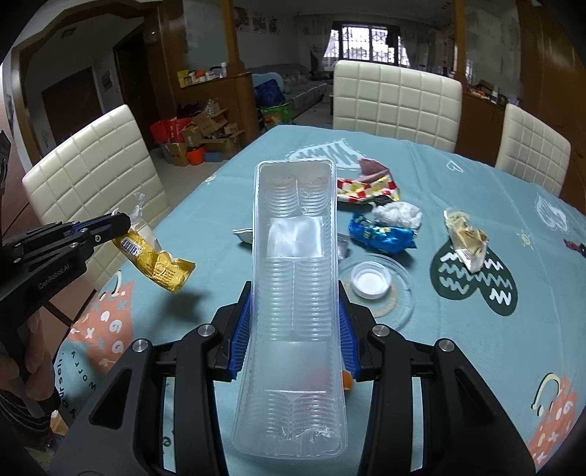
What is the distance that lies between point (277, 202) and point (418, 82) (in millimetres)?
637

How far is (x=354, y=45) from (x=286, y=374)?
615.1cm

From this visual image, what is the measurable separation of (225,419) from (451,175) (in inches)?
20.57

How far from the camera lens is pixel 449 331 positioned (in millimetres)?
168

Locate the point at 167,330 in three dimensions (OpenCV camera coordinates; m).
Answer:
(-0.129, 0.099, 0.193)

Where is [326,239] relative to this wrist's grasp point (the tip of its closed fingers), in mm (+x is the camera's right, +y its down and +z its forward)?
(20, -34, 8)

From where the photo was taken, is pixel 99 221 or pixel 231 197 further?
pixel 231 197

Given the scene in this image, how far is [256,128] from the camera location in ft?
7.188

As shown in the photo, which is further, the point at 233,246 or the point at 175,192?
the point at 175,192

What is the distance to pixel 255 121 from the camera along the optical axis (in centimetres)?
213.2

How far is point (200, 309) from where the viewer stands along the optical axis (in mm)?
212

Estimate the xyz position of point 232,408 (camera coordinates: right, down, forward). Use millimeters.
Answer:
(-49, 142, 140)

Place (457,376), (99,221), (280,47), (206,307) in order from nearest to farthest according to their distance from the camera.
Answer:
1. (457,376)
2. (99,221)
3. (206,307)
4. (280,47)

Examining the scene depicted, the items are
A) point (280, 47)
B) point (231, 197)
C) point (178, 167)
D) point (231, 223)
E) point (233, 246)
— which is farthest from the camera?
point (280, 47)

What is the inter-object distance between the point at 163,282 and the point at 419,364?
186 mm

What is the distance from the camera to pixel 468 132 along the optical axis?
0.510 m

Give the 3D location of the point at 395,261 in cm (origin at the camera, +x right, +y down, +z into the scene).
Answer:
(11.7, 3.0, 23.7)

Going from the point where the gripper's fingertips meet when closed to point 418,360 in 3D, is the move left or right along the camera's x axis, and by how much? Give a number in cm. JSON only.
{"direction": "right", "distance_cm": 4.5}

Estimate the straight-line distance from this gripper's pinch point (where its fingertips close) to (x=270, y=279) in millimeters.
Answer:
17

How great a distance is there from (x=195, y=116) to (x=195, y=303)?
90.08 inches

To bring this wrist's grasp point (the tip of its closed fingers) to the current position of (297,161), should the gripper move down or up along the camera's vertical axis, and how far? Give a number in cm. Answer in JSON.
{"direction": "up", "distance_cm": 8.4}

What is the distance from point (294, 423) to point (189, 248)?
0.809 ft

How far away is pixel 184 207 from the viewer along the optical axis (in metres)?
0.345

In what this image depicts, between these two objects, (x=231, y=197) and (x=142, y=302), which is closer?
(x=142, y=302)

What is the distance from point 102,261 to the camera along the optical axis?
1.566 ft

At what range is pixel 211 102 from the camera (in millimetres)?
1913

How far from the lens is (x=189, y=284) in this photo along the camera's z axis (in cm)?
23.5
